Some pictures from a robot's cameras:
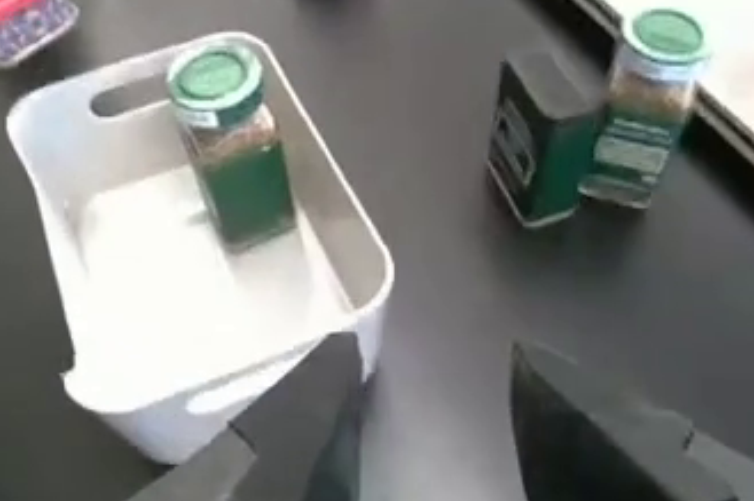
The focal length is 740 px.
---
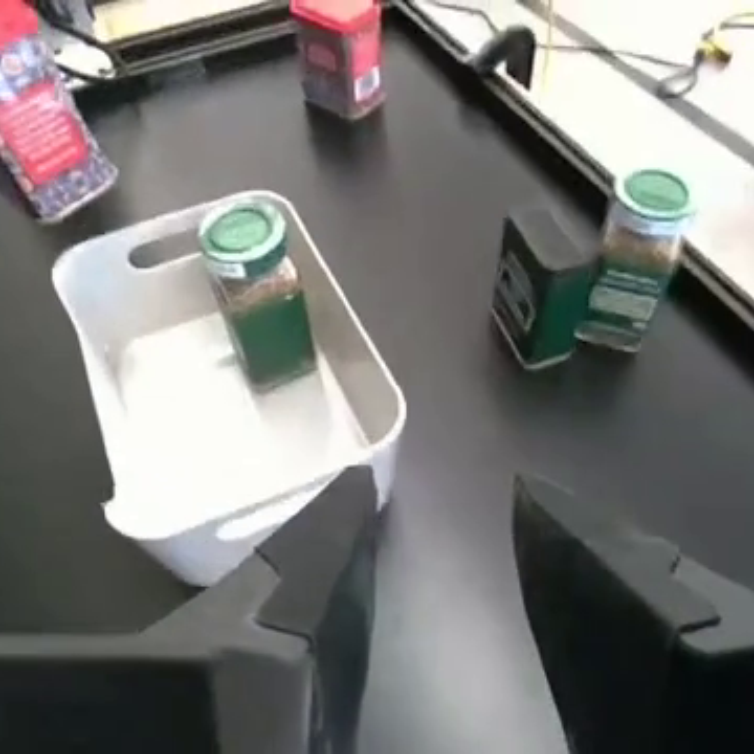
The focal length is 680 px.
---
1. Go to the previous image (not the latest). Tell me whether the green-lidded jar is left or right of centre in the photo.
Left
